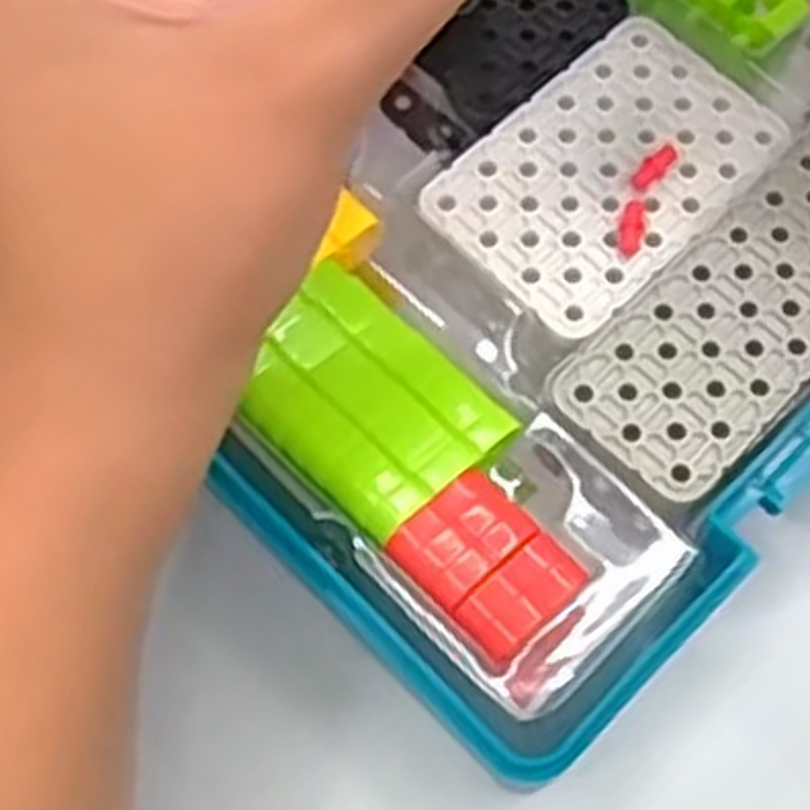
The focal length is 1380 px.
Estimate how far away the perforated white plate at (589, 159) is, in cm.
30.8
